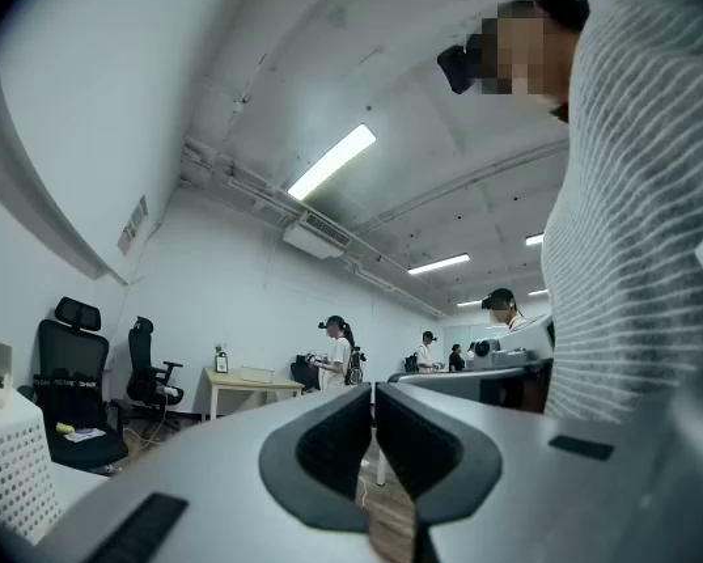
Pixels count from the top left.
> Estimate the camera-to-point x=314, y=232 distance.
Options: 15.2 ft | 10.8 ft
10.8 ft
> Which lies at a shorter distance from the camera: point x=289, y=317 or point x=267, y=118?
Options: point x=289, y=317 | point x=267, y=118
point x=267, y=118
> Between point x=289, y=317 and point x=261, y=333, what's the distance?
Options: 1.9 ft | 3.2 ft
1.9 ft
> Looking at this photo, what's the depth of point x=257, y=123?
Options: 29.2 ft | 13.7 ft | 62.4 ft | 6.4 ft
6.4 ft
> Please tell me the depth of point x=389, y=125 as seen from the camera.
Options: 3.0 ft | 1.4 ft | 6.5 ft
6.5 ft
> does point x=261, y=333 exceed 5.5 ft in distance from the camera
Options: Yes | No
Yes
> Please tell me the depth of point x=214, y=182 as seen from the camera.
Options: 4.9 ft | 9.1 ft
9.1 ft
